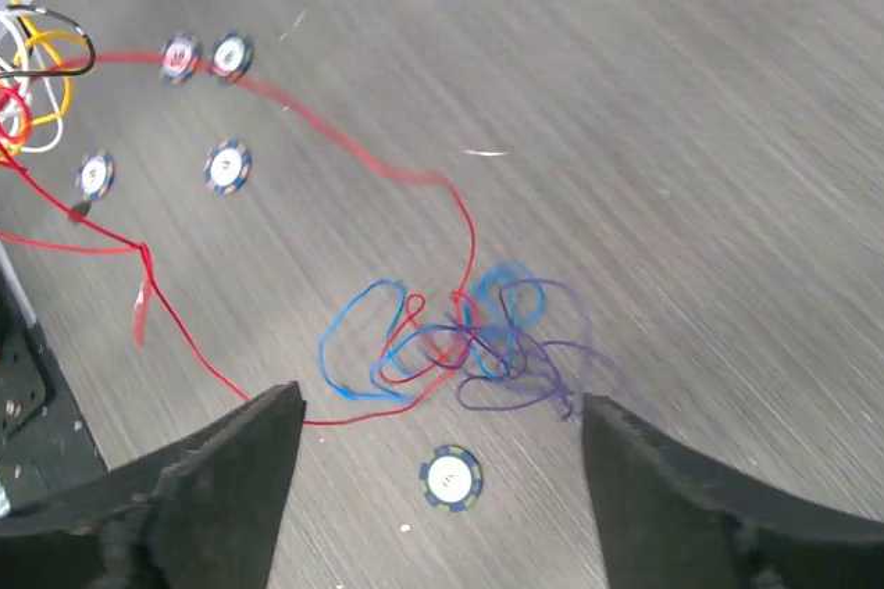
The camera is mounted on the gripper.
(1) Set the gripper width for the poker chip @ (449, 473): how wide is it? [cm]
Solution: About 3.9 cm.
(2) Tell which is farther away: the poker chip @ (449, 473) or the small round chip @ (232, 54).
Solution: The small round chip.
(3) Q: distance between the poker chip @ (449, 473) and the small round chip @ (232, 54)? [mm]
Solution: About 354 mm.
